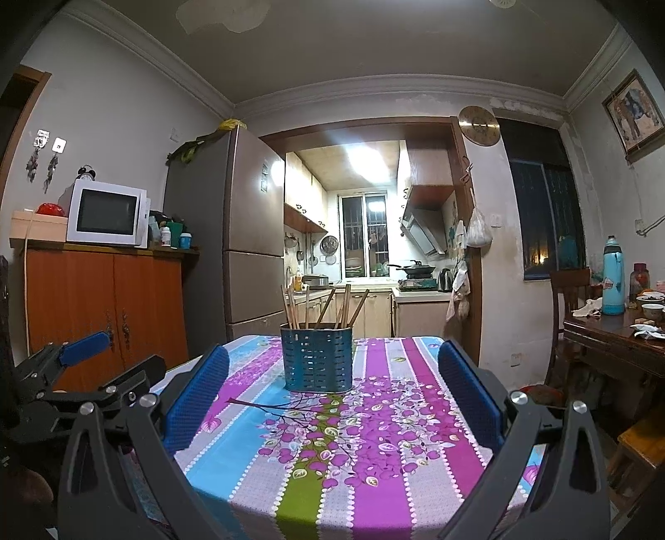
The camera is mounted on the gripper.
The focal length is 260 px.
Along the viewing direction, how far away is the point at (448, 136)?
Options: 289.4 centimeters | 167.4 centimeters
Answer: 167.4 centimeters
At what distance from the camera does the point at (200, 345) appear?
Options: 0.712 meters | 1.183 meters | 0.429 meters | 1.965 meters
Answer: 1.183 meters
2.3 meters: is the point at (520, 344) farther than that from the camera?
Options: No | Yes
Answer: No
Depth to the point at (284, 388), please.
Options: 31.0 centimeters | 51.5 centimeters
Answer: 51.5 centimeters
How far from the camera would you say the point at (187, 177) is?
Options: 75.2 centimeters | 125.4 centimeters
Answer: 125.4 centimeters
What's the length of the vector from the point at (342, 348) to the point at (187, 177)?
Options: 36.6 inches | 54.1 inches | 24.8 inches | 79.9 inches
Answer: 54.1 inches
